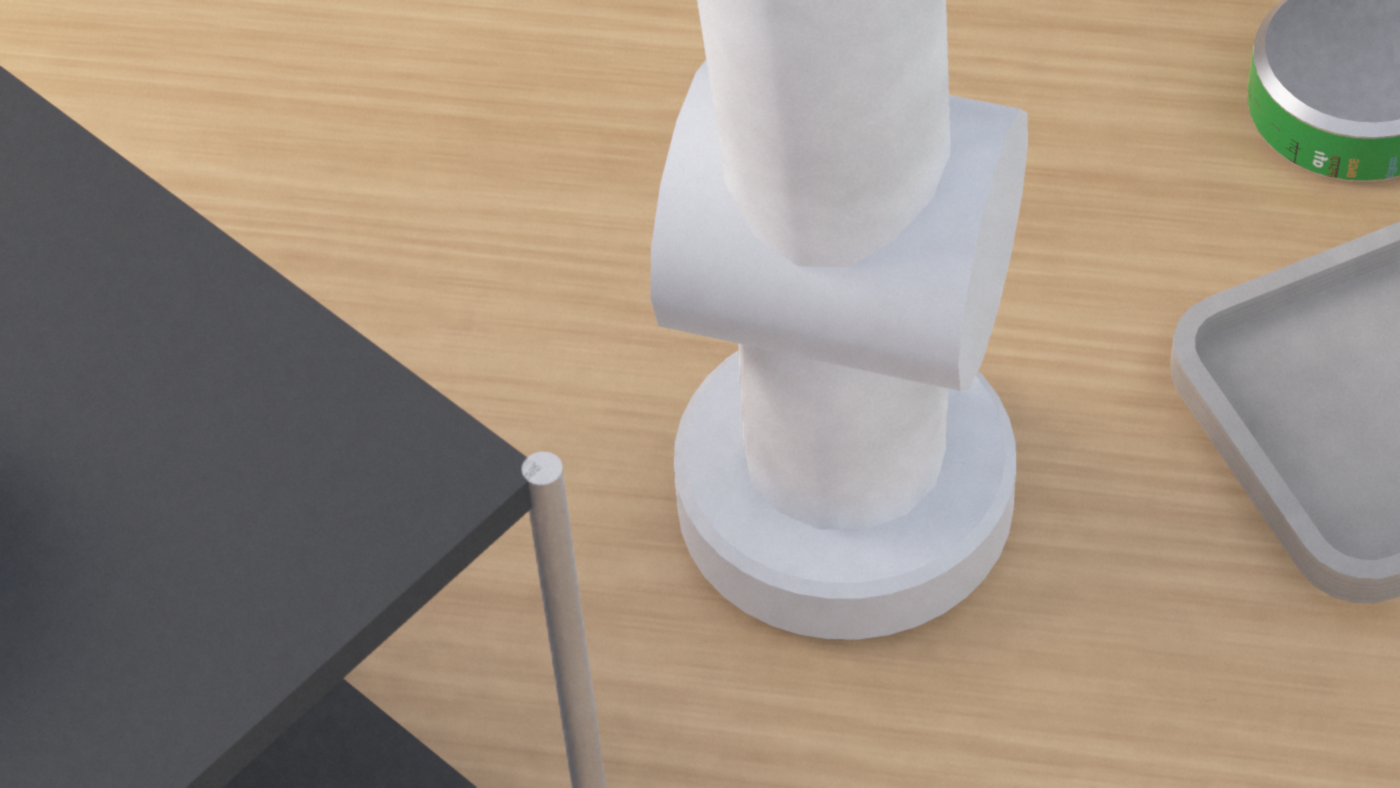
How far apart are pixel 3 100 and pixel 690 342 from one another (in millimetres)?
341

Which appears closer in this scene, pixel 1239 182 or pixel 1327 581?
pixel 1327 581

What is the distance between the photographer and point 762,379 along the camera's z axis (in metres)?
1.052

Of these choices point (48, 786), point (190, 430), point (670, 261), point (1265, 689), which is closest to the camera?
point (48, 786)

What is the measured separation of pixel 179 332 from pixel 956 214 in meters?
0.246

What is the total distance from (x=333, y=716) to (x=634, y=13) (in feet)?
1.183

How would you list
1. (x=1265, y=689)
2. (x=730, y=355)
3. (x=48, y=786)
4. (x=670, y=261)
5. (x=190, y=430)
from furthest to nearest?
(x=730, y=355), (x=1265, y=689), (x=670, y=261), (x=190, y=430), (x=48, y=786)

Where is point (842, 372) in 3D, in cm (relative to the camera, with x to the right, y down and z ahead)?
(4.7, -0.7, 102.6)

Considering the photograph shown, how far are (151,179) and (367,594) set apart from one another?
164 mm

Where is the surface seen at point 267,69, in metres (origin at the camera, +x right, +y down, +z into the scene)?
(-0.180, -0.135, 1.293)

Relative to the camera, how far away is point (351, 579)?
2.713 feet

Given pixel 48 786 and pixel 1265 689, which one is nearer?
pixel 48 786

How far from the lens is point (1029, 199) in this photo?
1.233 m

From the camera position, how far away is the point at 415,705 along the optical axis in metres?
1.106

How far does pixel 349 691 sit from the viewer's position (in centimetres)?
109.6

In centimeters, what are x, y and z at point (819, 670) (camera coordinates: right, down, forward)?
(4.3, 9.9, 110.8)

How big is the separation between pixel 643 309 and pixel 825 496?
0.156 meters

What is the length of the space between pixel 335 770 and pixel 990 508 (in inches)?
9.78

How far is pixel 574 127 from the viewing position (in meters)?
1.266

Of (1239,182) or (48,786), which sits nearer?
(48,786)

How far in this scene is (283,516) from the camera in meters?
0.840

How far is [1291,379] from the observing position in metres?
1.171

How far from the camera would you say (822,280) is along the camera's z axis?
0.977 metres
